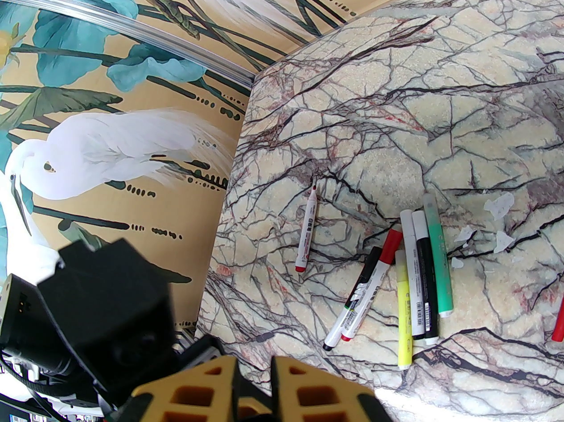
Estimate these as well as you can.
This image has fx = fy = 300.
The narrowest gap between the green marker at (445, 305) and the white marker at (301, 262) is 7 inches.
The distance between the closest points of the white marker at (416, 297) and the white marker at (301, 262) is 6 inches.
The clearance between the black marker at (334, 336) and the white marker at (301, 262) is 4 inches.
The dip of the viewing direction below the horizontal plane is 36°.
